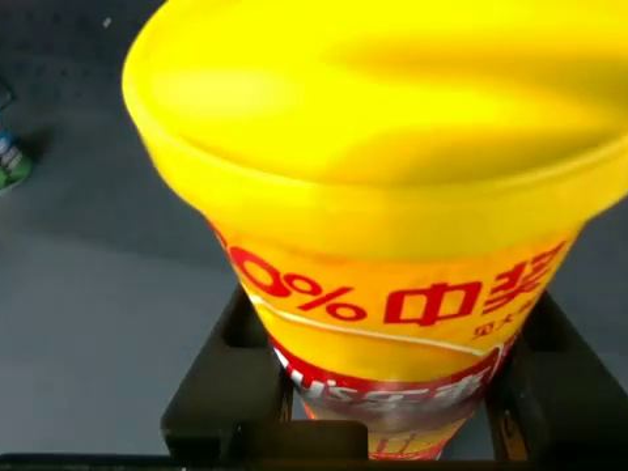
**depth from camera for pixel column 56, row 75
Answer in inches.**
approximately 17.0 inches

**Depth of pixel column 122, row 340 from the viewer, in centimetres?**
approximately 27.7 centimetres

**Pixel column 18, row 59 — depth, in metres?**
approximately 0.426 metres

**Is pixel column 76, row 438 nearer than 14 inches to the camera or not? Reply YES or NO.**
YES

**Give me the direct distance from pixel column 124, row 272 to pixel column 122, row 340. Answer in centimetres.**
approximately 5.3 centimetres

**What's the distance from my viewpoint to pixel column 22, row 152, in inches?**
approximately 14.7 inches

